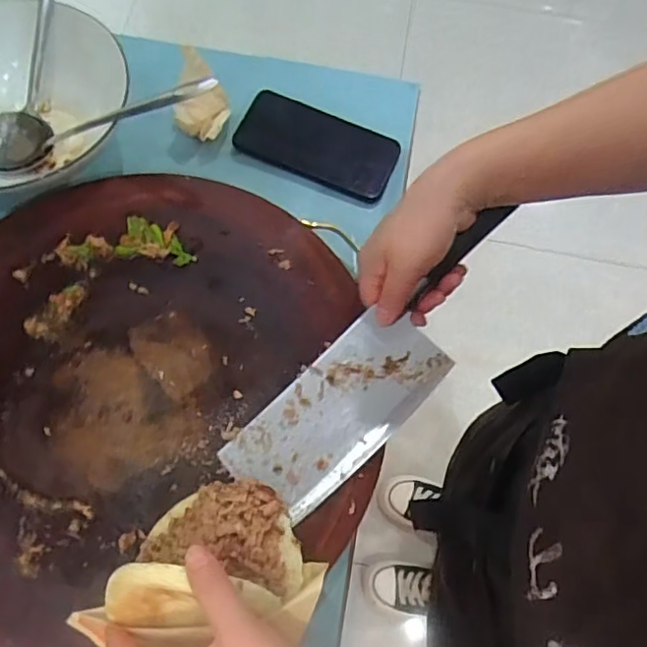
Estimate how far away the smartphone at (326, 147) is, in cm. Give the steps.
Opposite edges: (243, 116), (391, 175)
Real size across the view ≈ 15.6 cm
Apparent size = √((391 − 243)² + (175 − 116)²) = 159 px
Focal length ≈ 580 px
Distance = focal length × real size / apparent size = 580 × 15.6 / 159 = 56.9 cm
